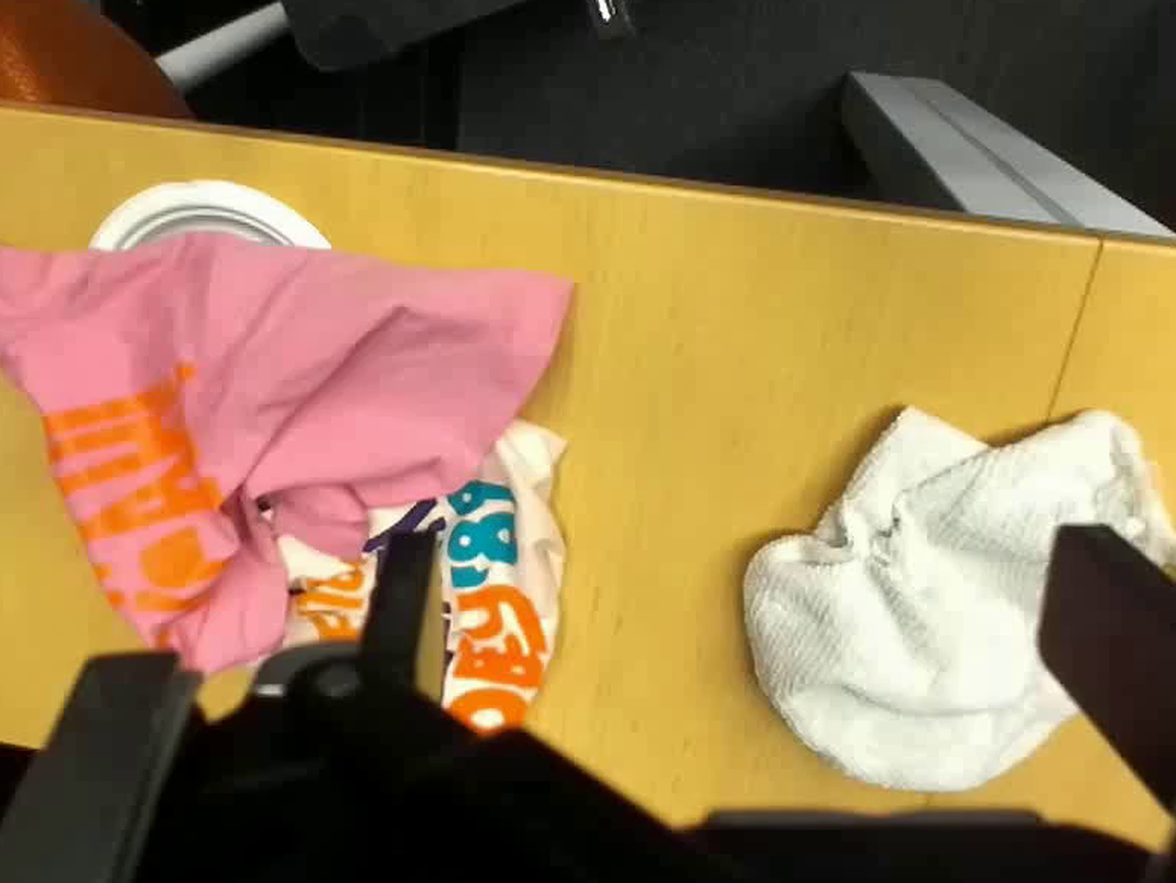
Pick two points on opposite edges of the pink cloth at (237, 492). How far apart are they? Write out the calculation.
True span ≈ 26.1 cm
Endpoints: (217, 671), (266, 246)
Span in the image = sqrt((266 - 217)^2 + (671 - 246)^2) = 428 px
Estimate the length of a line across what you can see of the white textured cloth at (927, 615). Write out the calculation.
True span ≈ 24.5 cm
Endpoints: (794, 733), (1135, 434)
Span in the image = sqrt((1135 - 794)^2 + (733 - 434)^2) = 454 px
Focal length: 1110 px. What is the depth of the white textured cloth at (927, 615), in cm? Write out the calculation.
Distance = focal length * true span / span in the image = 1110 * 24.5 / 454 = 59.9 cm
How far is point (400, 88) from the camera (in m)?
1.44
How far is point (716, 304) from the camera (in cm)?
59.8
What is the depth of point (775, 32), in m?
1.43
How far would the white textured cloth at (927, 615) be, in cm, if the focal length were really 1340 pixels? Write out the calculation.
Distance = focal length * true span / span in the image = 1340 * 24.5 / 454 = 72.3 cm
